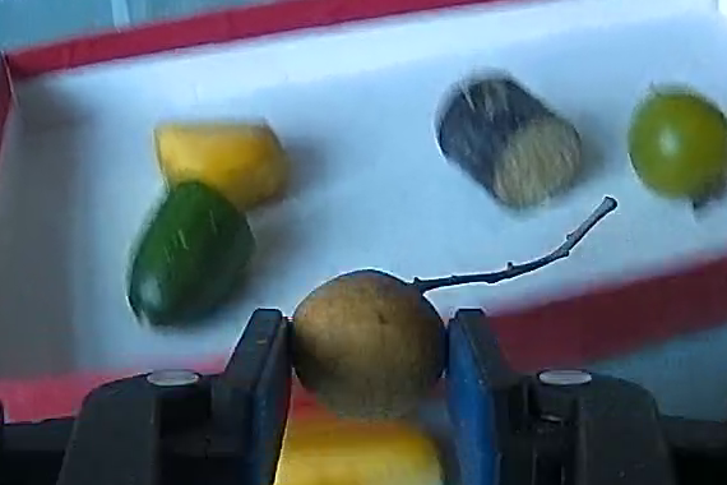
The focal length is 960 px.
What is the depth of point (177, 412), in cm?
9.8
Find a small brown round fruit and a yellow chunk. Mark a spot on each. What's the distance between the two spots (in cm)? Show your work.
Small brown round fruit: at (366, 335), depth ≈ 13.6 cm
Yellow chunk: at (352, 484), depth ≈ 18.6 cm
Offset in the image plane ≈ 4.5 cm
Depth offset = 18.6 − 13.6 = 5.0 cm
Total distance = √(offset in the image plane² + depth offset²) = √(4.5² + 5.0²) = 6.7 cm
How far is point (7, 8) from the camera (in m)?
0.474
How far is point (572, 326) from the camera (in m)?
0.226
